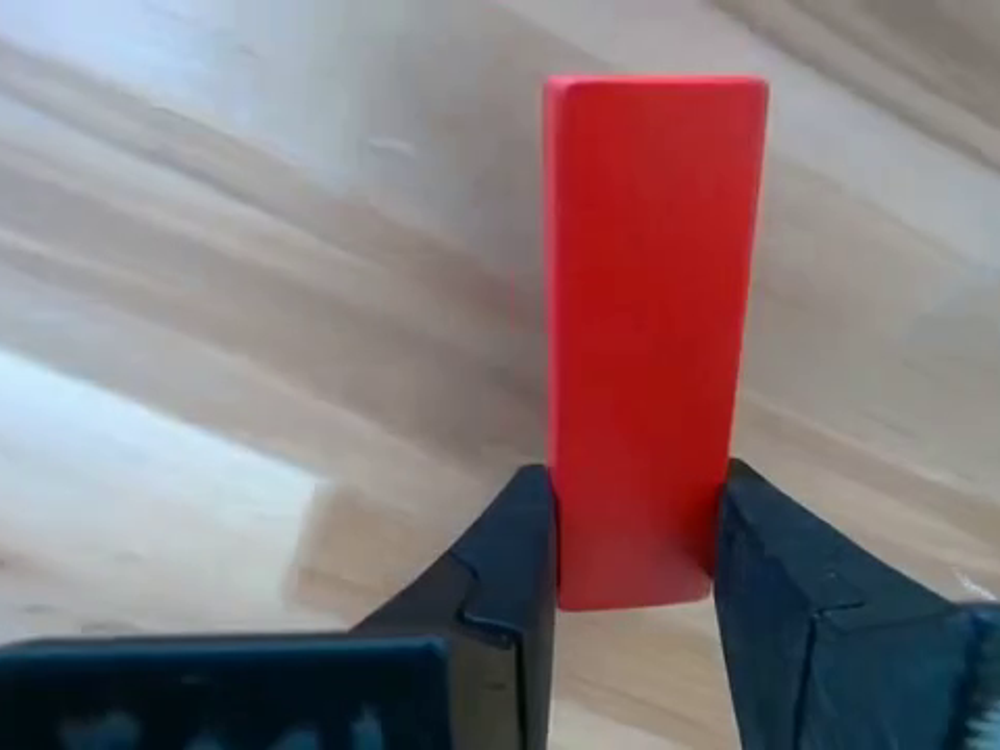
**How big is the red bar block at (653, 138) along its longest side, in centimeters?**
close to 7.0 cm

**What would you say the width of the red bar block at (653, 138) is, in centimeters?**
Close to 2.4 cm.

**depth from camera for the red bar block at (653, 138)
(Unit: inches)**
Approximately 3.0 in.

